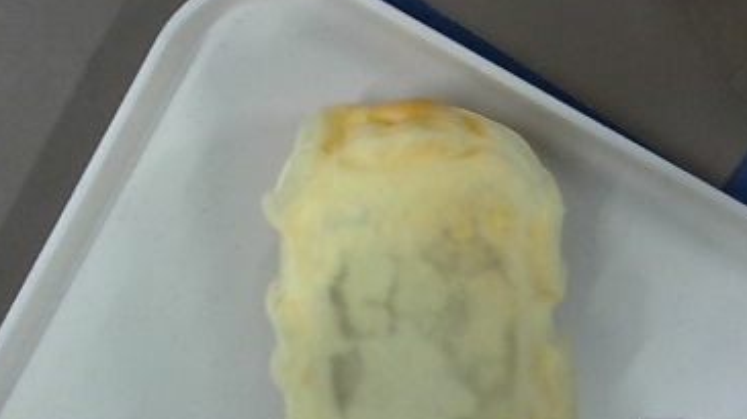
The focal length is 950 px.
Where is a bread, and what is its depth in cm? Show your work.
Position in the image: (420, 360)
Endpoints: (273, 360), (562, 344)
Span in pixels = sqrt((562 - 273)^2 + (360 - 344)^2) = 289 px
Actual span: about 6.5 cm
Distance from the camera = focal length * actual span / span in pixels = 950 * 6.5 / 289 = 21.4 cm
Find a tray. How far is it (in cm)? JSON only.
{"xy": [707, 319], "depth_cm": 25.4}
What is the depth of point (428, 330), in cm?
20.6
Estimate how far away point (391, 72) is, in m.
0.242
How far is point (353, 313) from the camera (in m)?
0.208
